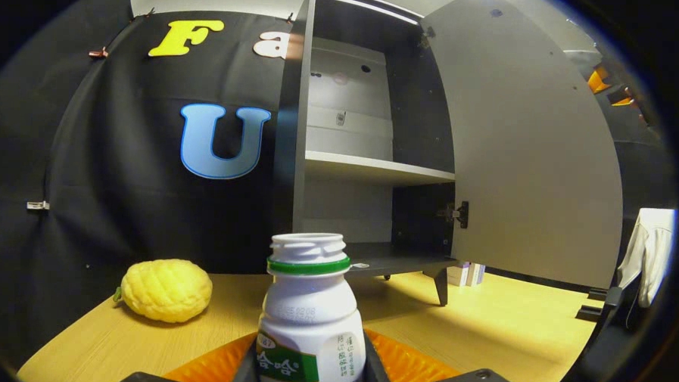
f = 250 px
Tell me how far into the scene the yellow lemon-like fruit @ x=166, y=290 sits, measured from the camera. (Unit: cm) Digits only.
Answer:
27.7
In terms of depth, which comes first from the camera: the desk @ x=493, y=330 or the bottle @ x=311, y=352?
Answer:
bottle
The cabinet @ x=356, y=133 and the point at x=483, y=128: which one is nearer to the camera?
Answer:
point at x=483, y=128
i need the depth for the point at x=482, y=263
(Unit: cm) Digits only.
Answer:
39.0
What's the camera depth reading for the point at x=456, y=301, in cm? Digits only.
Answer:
49.4
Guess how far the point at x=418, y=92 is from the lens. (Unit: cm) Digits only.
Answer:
62.9
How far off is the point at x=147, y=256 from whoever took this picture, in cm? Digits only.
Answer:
55.7
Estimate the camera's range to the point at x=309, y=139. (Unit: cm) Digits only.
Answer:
63.9
